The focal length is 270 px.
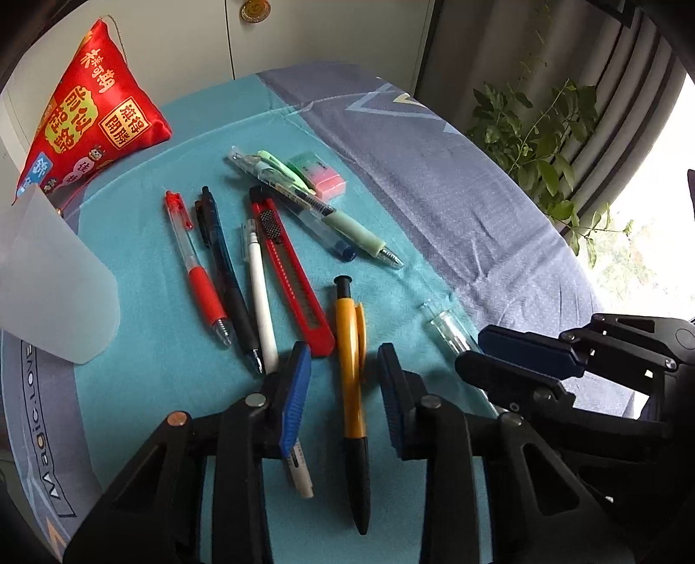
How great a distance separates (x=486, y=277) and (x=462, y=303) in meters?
0.028

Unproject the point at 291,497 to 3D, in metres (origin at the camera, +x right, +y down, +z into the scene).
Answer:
(-0.026, 0.099, 0.091)

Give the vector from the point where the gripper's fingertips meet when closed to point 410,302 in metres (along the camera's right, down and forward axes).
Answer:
(0.034, -0.025, 0.011)

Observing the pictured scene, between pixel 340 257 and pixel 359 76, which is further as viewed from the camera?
pixel 359 76

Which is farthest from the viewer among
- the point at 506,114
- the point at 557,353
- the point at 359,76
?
the point at 506,114

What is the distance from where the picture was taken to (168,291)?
134 millimetres

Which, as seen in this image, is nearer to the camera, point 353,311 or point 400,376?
point 400,376

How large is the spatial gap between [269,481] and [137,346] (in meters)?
0.105

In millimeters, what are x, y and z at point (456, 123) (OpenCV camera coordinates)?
(327, -488, 658)

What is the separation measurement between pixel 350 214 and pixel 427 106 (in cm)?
81.6

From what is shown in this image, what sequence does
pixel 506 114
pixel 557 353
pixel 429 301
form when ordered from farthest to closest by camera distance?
pixel 506 114 > pixel 429 301 > pixel 557 353

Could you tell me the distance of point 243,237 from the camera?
5.90 inches

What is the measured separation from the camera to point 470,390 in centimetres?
12.1

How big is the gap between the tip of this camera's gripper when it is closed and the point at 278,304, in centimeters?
4.4

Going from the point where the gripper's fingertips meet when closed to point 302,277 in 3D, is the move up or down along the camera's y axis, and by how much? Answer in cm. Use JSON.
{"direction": "up", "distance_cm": 3.8}

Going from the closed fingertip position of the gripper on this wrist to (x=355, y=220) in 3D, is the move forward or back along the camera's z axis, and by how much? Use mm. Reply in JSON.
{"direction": "forward", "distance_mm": 22}

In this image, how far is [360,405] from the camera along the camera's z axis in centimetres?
11.1

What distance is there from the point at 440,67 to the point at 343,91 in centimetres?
60.2

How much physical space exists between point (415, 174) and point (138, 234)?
0.719 feet

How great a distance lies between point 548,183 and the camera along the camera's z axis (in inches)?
16.01

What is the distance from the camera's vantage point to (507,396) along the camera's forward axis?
90 mm

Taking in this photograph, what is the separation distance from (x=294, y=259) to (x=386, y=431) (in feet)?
0.336

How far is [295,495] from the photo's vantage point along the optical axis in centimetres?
9.2

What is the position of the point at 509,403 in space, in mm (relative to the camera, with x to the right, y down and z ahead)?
(67, 50, 89)

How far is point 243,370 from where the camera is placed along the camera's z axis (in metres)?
0.119

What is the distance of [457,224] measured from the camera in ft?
0.566

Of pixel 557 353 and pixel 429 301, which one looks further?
pixel 429 301
